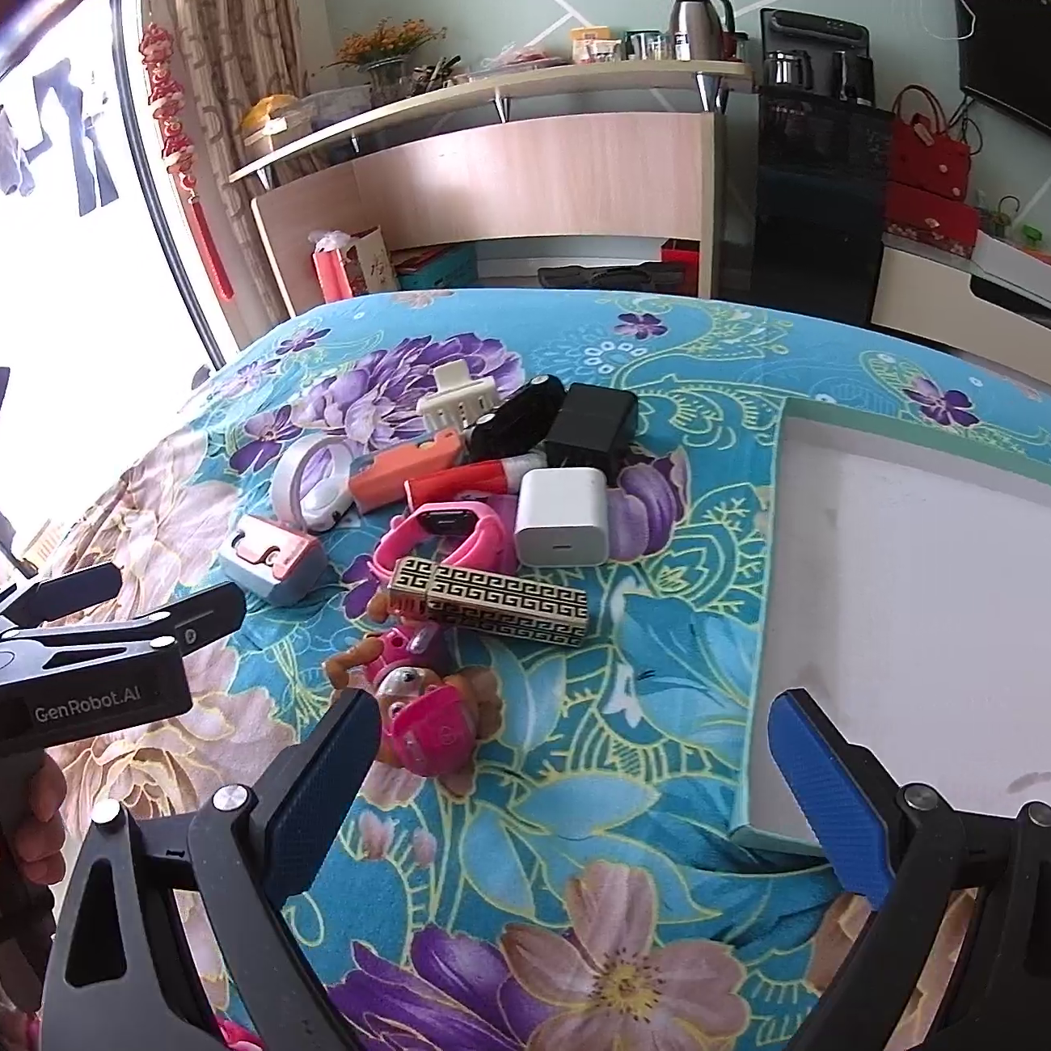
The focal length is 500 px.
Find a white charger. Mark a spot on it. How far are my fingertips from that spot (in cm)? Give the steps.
Where the fingertips would meet: pixel (575, 692), depth ≈ 12.9 cm
White charger: pixel (562, 520), depth ≈ 21.6 cm
Ahead = object depth - fingertip depth = 21.6 - 12.9 = 8.7 cm
Right of the fingertips ≈ -0.5 cm
Down from the fingertips ≈ -5.2 cm
Straight-line distance = √(ahead² + right² + down²) = √(8.7² + (-0.5)² + (-5.2)²) = 10.1 cm
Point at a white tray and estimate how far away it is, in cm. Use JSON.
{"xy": [979, 622], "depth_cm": 17.7}
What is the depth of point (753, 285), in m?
1.065
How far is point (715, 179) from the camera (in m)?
0.708
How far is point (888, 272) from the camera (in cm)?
89.9
